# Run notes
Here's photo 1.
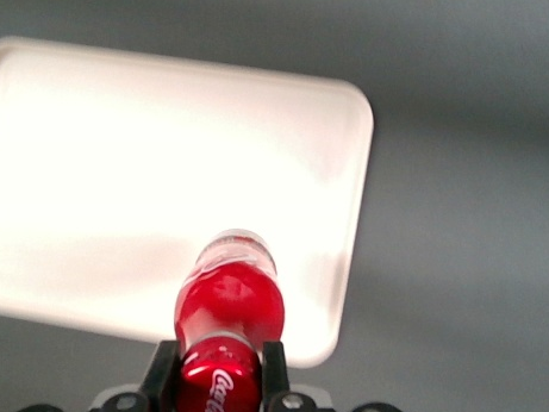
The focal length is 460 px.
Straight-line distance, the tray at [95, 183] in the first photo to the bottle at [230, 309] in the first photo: 12.5 inches.
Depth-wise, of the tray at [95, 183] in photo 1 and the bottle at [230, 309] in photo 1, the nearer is the bottle.
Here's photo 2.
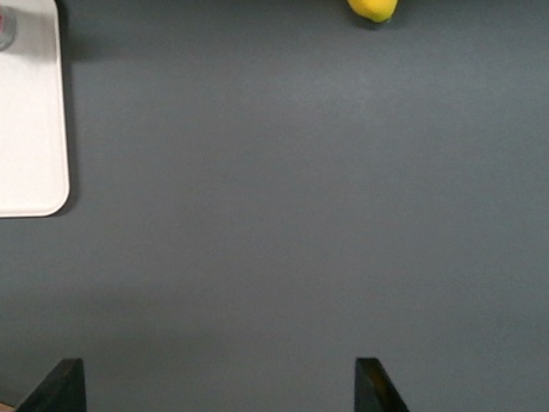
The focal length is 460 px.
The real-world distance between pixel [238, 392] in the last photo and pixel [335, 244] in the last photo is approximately 8.7 inches.
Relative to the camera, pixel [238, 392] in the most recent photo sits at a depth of 22.4 inches.
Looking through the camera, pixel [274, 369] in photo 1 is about 5.0 inches away.
